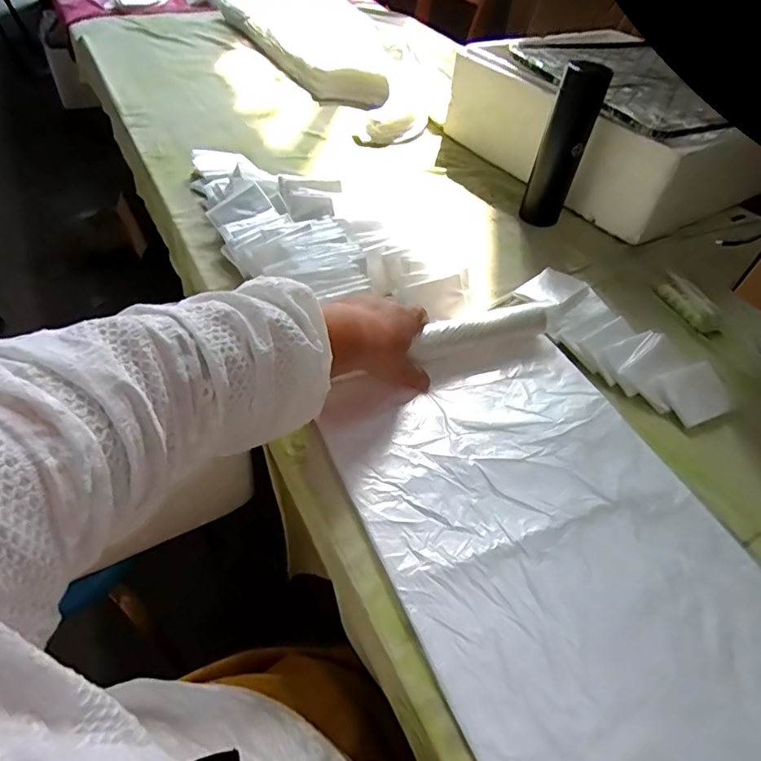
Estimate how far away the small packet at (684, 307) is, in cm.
68.4
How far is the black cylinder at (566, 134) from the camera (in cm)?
75.4
